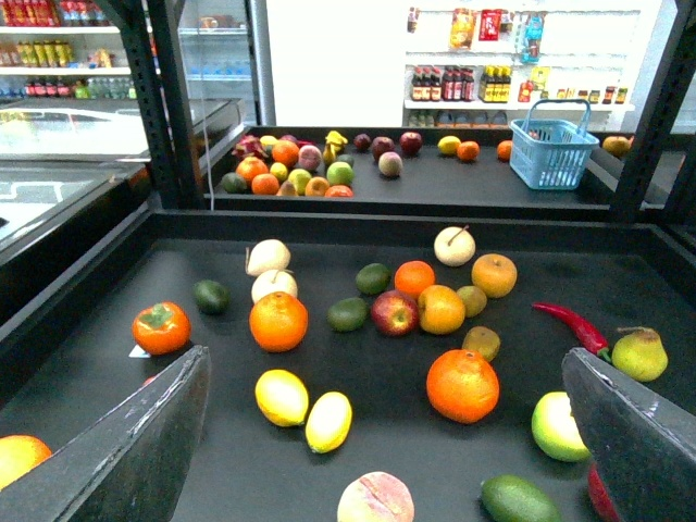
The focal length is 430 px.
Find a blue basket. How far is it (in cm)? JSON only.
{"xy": [551, 149], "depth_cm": 144.7}
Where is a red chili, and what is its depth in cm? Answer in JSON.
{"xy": [583, 328], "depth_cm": 76.9}
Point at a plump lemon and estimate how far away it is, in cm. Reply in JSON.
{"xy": [448, 146], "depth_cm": 182.5}
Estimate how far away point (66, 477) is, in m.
0.063
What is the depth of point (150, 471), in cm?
7.5
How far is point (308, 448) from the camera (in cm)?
58.8
